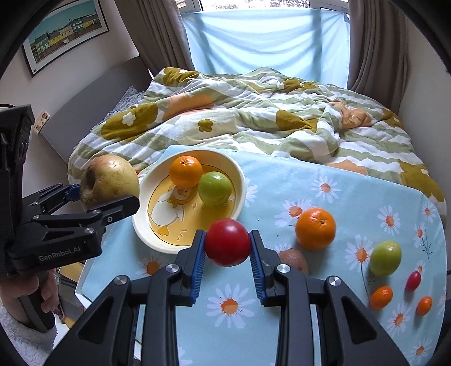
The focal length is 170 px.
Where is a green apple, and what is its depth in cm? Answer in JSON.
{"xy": [215, 186], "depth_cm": 24.4}
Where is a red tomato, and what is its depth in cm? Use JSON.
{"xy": [227, 241], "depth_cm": 10.0}
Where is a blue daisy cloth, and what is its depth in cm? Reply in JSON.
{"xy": [227, 328], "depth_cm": 17.5}
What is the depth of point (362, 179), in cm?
25.7
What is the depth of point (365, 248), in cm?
19.2
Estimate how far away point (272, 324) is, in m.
0.17
